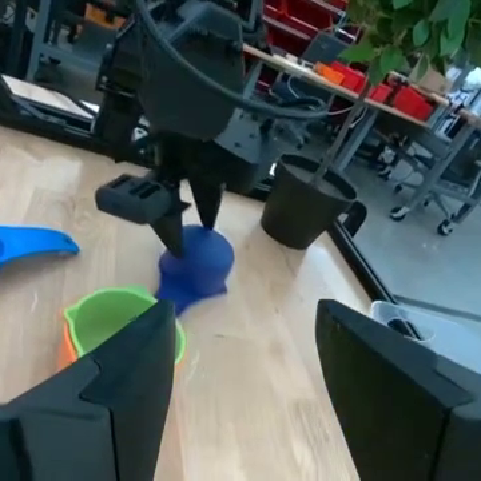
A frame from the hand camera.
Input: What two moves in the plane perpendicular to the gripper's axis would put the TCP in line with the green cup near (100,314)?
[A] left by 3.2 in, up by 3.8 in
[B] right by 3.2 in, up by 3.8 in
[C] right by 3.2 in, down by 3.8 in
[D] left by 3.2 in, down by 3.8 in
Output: [D] left by 3.2 in, down by 3.8 in
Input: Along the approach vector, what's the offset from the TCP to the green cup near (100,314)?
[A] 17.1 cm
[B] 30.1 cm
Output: [A] 17.1 cm
